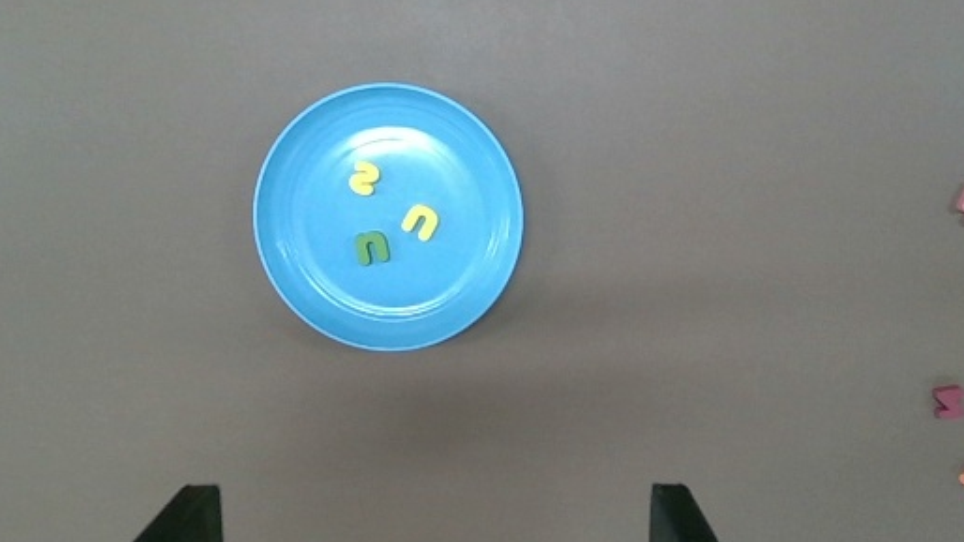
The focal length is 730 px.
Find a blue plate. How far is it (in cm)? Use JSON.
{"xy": [389, 207], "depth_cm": 55.0}
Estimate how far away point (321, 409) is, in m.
0.572
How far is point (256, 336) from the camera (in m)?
0.566
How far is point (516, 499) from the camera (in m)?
0.580
